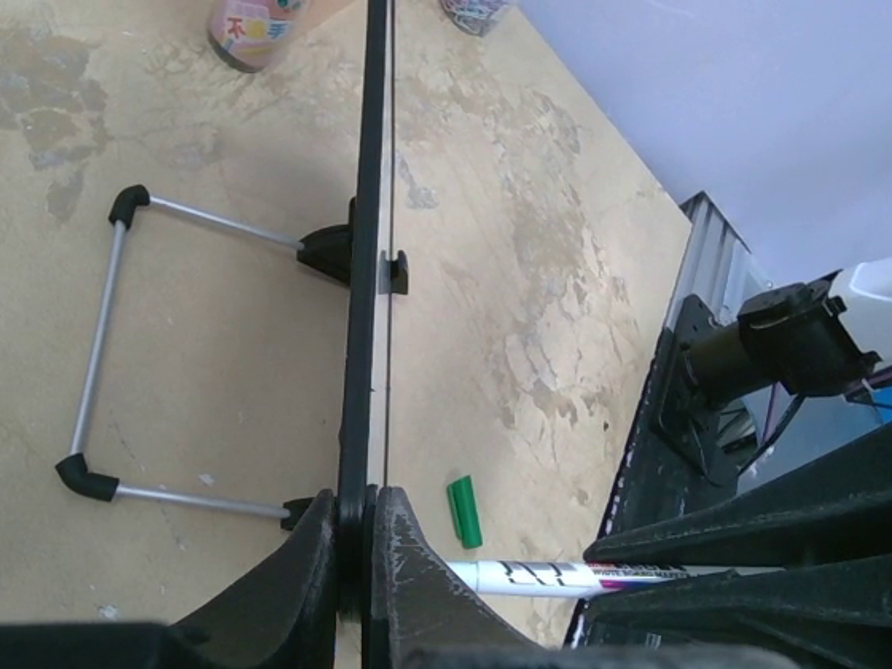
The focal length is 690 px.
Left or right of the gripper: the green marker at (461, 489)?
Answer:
From what I can see, right.
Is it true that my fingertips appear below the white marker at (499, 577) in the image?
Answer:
No.
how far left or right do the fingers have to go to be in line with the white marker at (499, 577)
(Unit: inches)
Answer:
1.4 in right.
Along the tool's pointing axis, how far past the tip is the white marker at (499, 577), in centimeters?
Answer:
The white marker at (499, 577) is 1.4 cm ahead.
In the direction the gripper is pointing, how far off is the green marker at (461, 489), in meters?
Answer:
0.147 m from the fingertips.
